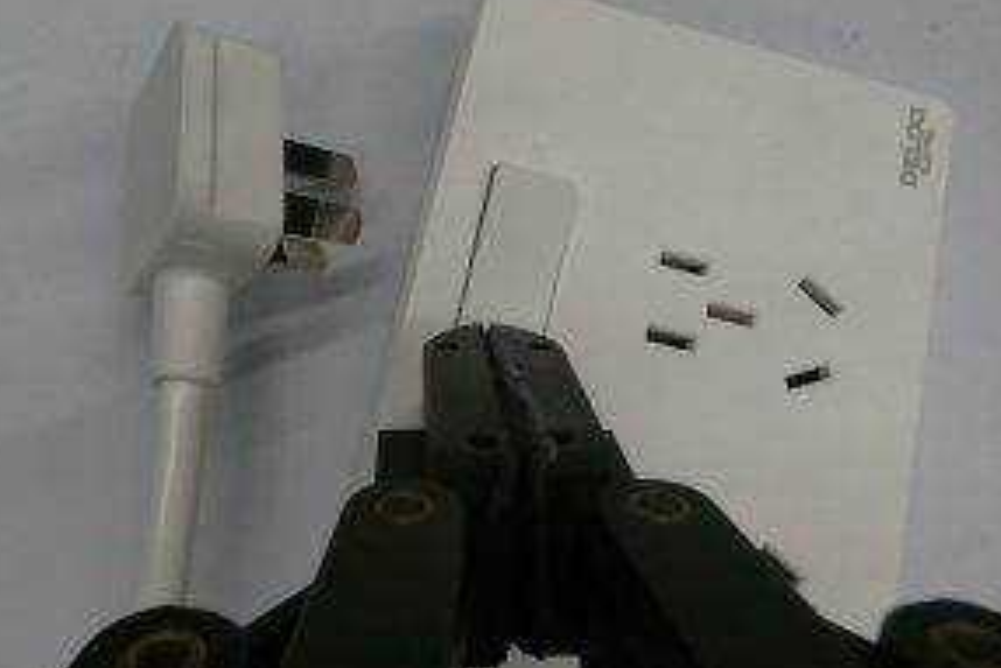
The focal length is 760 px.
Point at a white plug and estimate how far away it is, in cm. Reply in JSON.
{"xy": [208, 204], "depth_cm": 10.5}
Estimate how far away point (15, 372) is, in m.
0.134
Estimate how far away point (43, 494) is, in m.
0.132
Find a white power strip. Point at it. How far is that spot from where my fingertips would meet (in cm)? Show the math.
Where the fingertips would meet: pixel (502, 398), depth ≈ 11.2 cm
White power strip: pixel (684, 211), depth ≈ 12.3 cm
Ahead = object depth - fingertip depth = 12.3 - 11.2 = 1.1 cm
Right of the fingertips ≈ 3.1 cm
Down from the fingertips ≈ -3.0 cm
Total distance = sqrt(ahead^2 + right^2 + down^2) = sqrt(1.1^2 + 3.1^2 + (-3.0)^2) = 4.5 cm
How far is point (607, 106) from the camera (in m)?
0.124
